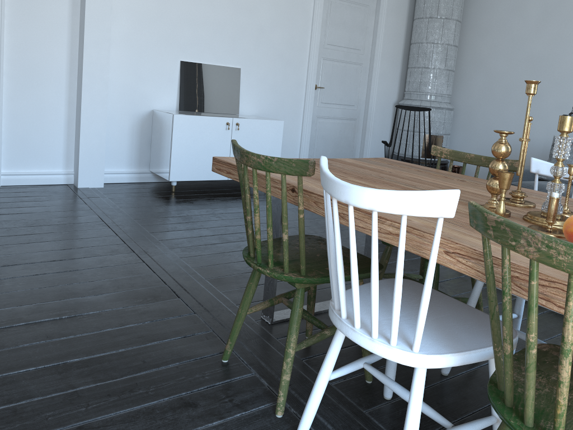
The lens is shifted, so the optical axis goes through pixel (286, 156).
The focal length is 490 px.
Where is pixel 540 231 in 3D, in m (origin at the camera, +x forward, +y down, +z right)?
(1.25, 0.19, 0.65)

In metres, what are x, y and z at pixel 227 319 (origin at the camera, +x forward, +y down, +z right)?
(2.15, 0.72, -0.26)

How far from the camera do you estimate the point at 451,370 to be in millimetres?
1918

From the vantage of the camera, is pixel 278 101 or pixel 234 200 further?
pixel 278 101

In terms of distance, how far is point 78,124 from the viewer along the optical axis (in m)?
4.40

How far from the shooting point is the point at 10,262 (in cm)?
258

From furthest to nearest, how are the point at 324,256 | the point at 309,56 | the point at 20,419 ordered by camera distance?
the point at 309,56 > the point at 324,256 > the point at 20,419

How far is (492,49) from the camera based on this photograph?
245 inches

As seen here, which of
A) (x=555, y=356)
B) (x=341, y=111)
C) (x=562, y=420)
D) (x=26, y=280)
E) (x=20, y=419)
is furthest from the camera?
(x=341, y=111)

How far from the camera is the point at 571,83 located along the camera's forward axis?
543 centimetres

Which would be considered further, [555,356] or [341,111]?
[341,111]

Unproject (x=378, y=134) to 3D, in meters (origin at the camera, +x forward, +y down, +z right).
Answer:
(6.71, -0.29, 1.25)

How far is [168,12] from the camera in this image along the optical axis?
4.82 metres

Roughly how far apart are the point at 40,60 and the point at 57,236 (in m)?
1.93

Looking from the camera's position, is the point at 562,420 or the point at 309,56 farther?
the point at 309,56

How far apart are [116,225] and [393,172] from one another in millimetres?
2095

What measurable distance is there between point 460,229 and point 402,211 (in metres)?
0.24

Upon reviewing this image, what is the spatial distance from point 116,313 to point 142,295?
0.21 metres

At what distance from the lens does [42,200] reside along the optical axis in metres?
3.87

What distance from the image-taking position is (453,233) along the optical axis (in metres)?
1.15

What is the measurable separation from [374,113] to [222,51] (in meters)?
2.34

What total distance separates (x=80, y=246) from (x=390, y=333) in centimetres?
230

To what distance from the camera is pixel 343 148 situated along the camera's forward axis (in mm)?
6456
